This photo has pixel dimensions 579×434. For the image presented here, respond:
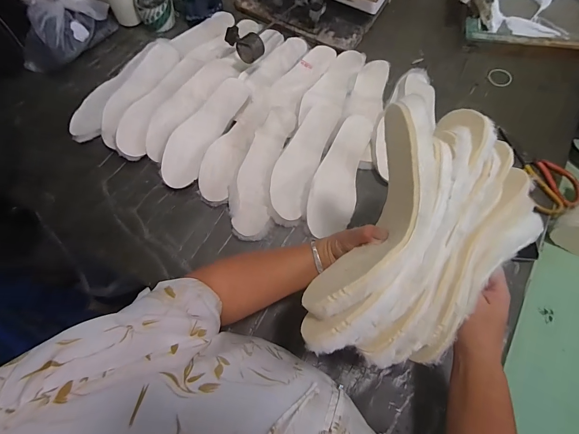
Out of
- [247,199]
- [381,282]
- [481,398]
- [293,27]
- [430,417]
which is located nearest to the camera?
[381,282]

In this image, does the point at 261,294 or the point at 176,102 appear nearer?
the point at 261,294

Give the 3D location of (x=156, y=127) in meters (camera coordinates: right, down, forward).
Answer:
(-0.269, -0.181, 0.617)

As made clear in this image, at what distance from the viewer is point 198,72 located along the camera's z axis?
2.124 ft

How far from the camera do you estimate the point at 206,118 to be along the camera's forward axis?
24.77 inches

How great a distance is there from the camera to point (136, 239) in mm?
560

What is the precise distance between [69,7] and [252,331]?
0.801 meters

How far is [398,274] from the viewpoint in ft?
1.021

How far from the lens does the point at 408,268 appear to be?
1.038ft

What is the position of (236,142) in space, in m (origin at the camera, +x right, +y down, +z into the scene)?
(-0.109, -0.154, 0.631)

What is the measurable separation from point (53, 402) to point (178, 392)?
0.258 ft

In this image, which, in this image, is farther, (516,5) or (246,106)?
(516,5)

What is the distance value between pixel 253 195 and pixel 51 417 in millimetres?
425

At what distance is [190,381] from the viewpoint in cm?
24.9

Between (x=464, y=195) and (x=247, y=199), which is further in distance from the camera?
(x=247, y=199)

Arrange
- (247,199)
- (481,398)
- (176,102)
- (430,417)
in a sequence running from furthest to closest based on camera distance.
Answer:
(176,102)
(247,199)
(430,417)
(481,398)

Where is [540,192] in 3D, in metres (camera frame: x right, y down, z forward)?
(0.473, -0.045, 0.577)

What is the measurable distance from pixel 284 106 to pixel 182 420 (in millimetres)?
562

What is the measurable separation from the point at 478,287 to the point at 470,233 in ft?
0.208

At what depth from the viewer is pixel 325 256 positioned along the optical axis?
0.436 metres

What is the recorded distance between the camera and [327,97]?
0.651m

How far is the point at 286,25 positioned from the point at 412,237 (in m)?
0.666

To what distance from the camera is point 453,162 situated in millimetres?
317
